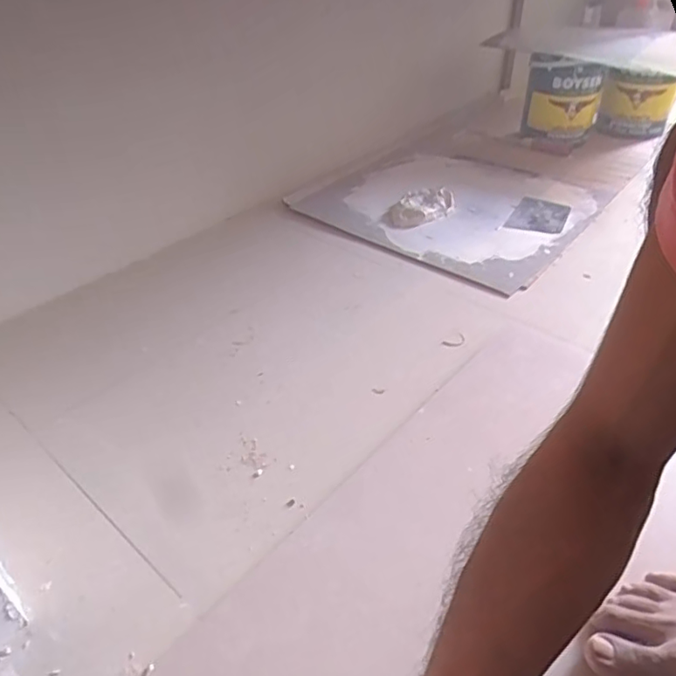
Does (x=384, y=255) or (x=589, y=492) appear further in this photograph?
(x=384, y=255)

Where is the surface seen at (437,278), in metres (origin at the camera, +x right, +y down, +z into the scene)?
(0.165, -0.099, 0.931)

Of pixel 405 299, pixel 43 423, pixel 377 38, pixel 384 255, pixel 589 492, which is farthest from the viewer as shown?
pixel 377 38

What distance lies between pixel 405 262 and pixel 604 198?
468mm

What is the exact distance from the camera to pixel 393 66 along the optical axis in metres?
1.196

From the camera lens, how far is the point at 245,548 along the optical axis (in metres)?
0.556

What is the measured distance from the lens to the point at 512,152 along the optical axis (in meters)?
1.296

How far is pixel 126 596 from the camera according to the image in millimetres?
518

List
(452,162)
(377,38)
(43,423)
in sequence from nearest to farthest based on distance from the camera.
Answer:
(43,423) < (377,38) < (452,162)

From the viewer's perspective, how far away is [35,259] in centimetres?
79.7

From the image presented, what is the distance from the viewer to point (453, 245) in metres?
0.995

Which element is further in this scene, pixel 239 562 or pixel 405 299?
pixel 405 299

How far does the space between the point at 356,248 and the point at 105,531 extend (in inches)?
24.98

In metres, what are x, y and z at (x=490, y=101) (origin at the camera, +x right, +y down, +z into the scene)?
(0.434, -0.673, 1.611)

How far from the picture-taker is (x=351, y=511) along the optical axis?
56.9 centimetres

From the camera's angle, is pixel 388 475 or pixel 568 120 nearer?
pixel 388 475

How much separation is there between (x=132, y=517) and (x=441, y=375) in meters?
0.413

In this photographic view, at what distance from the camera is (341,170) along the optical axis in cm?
126.0

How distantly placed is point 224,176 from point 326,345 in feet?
1.245

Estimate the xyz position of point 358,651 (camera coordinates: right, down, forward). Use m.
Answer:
(0.017, 0.265, 0.459)

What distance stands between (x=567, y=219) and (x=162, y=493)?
865mm

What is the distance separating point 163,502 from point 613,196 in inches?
40.43

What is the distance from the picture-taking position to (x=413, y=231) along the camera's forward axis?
3.410 feet
